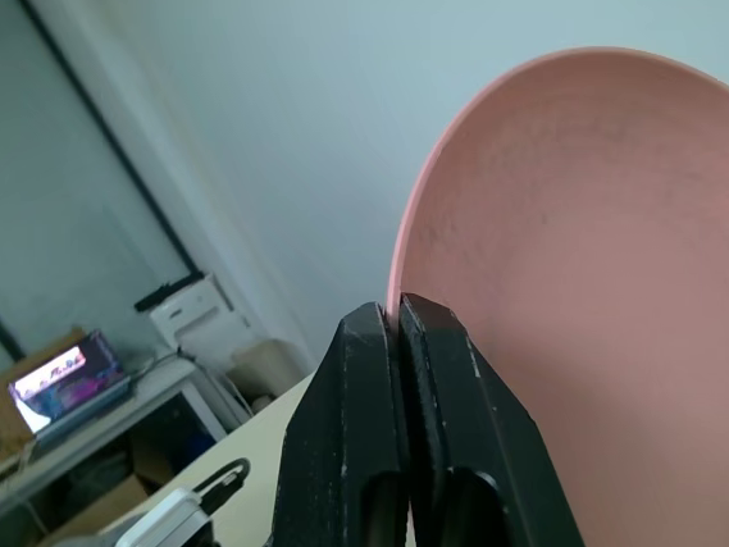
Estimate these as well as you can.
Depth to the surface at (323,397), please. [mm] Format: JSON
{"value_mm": 68}

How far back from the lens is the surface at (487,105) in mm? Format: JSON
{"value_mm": 122}

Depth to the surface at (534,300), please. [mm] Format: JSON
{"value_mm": 137}

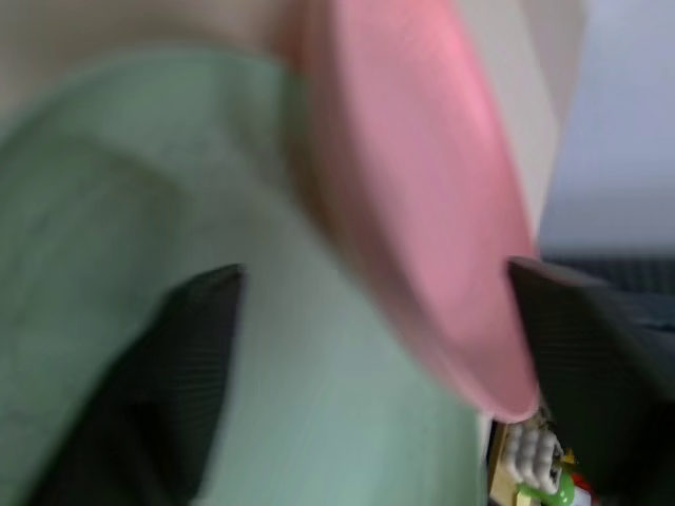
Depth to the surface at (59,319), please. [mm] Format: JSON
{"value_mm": 118}

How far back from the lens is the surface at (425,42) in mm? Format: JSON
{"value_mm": 193}

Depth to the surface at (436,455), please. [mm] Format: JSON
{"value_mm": 197}

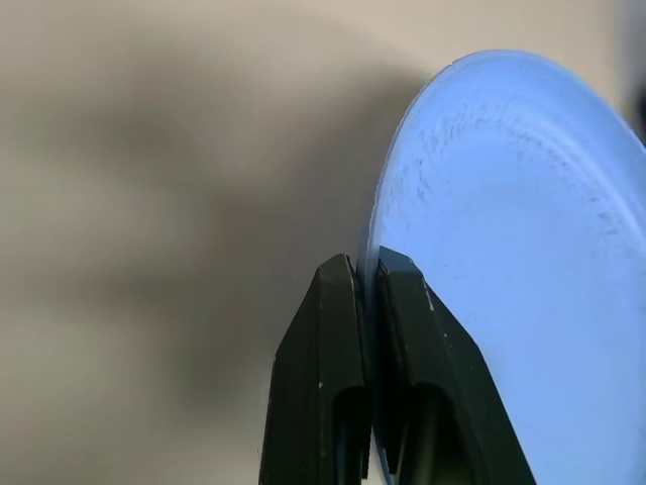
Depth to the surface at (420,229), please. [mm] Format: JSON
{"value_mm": 123}

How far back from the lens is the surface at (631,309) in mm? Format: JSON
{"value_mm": 183}

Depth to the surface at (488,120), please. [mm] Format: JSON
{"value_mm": 150}

